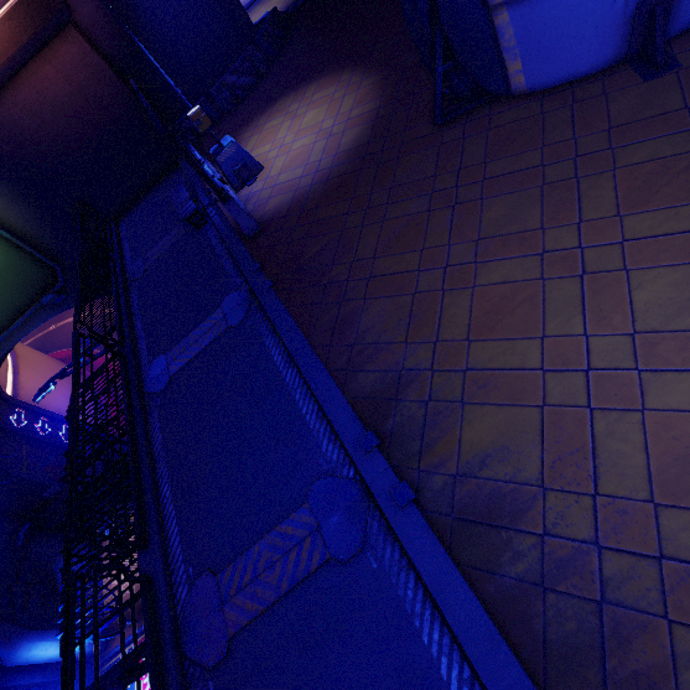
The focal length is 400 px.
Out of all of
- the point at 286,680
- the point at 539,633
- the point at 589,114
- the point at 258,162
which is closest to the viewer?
the point at 539,633

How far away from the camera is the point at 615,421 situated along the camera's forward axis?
4132 millimetres

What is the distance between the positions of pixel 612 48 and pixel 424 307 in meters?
5.08

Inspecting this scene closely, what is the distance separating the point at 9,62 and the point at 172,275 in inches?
325

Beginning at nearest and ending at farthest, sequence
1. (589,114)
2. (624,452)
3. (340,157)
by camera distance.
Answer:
1. (624,452)
2. (589,114)
3. (340,157)

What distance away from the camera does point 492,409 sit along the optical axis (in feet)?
15.6

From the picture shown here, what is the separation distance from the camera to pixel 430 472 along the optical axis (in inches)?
187

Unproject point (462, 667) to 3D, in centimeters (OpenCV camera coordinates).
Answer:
(110, 303, 385)

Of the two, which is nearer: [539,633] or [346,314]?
[539,633]

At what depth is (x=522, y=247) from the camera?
5673mm

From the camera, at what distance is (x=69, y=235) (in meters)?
14.8

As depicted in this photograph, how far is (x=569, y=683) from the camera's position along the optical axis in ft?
11.1

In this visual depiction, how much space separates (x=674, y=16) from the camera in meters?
5.88

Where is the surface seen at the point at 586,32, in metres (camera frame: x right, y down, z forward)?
(3.62, -4.70, 5.96)

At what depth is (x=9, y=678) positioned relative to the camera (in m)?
18.5

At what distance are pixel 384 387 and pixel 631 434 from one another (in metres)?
2.78

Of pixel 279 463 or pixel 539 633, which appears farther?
pixel 279 463

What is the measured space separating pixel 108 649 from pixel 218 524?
2294 centimetres

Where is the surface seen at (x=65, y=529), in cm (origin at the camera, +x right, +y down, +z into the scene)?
(-561, 368, 785)

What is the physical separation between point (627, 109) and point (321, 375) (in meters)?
6.10

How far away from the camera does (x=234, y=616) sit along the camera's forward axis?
5.09 m

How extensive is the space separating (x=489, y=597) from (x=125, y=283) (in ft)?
39.5

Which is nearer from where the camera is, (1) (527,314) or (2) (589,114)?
(1) (527,314)
